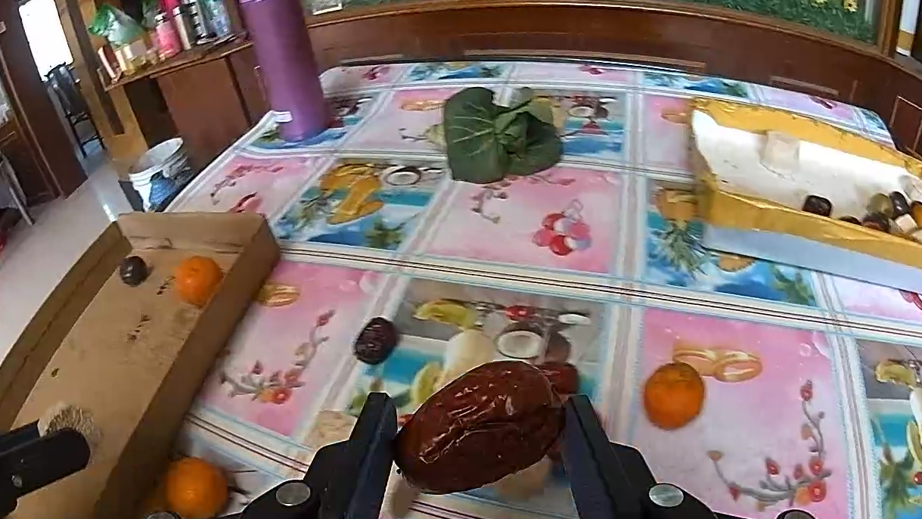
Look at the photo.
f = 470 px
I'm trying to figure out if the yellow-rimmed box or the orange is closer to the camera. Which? orange
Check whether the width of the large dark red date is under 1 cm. Nope.
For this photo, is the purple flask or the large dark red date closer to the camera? large dark red date
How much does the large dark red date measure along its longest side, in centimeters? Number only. 4.2
